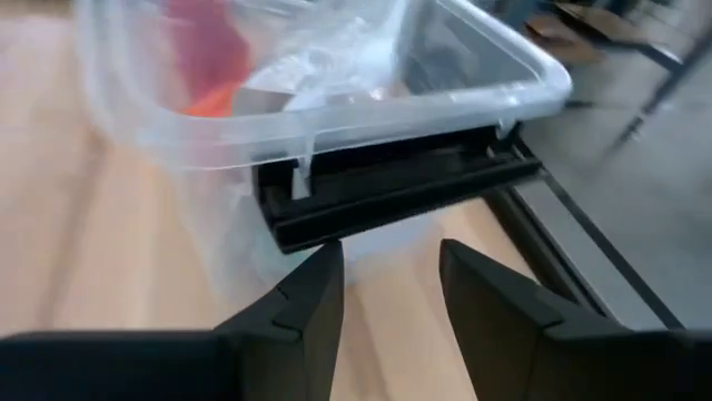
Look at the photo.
farther from lens, point x=56, y=173 or point x=577, y=39:
point x=577, y=39
farther from lens, point x=605, y=221 or point x=520, y=324:
point x=605, y=221
farther from lens, point x=352, y=343 or point x=652, y=312:
point x=652, y=312
